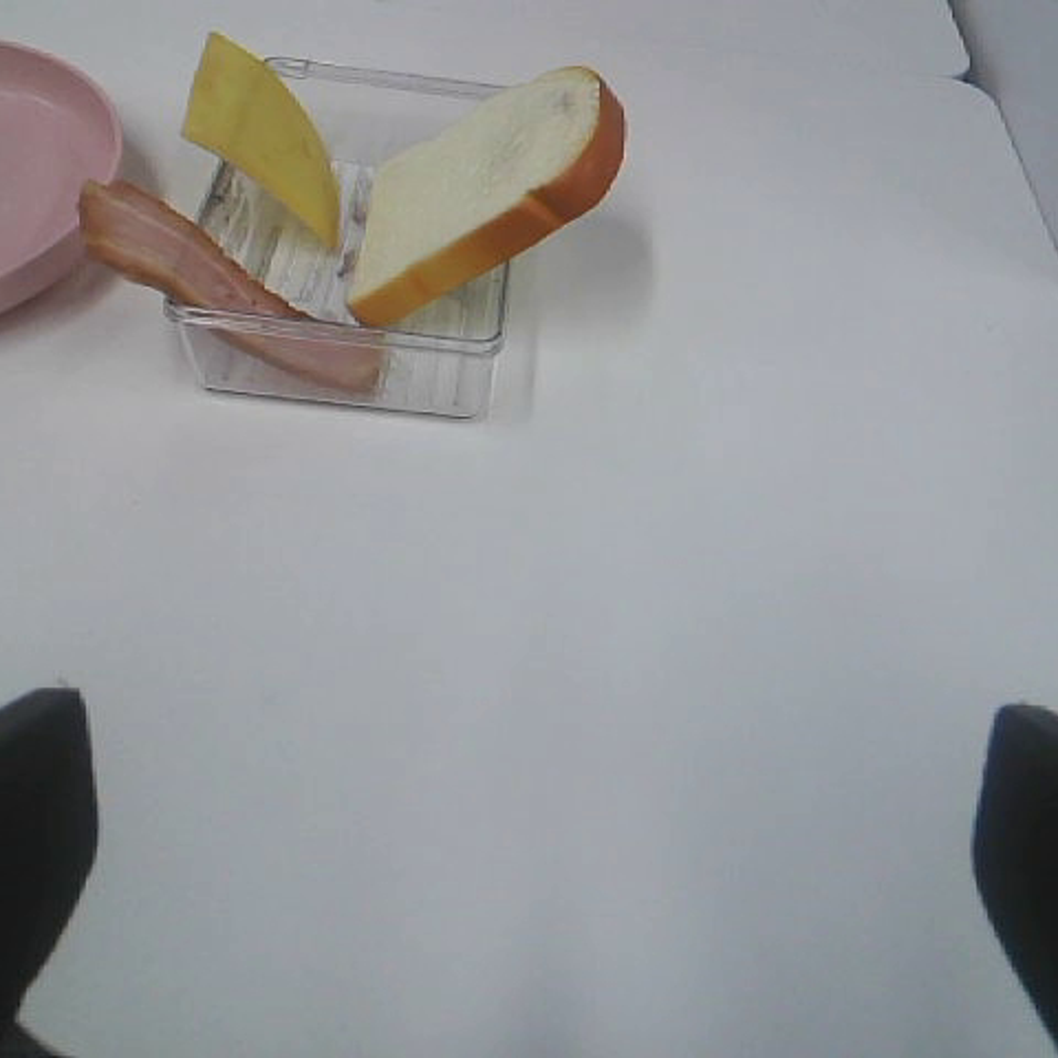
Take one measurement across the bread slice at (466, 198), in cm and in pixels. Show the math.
Physical span ≈ 13.0 cm
Edges: (355, 267), (618, 105)
Span in the image = √((618 - 355)² + (267 - 105)²) = 309 px
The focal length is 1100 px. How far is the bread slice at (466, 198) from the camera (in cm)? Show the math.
Depth = focal length · physical span / span in the image = 1100 · 13.0 / 309 = 46.3 cm
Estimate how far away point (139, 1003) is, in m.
0.31
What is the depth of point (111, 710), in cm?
36.6
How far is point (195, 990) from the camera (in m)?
0.32
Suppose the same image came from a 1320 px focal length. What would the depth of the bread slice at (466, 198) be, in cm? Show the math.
Depth = focal length · physical span / span in the image = 1320 · 13.0 / 309 = 55.5 cm
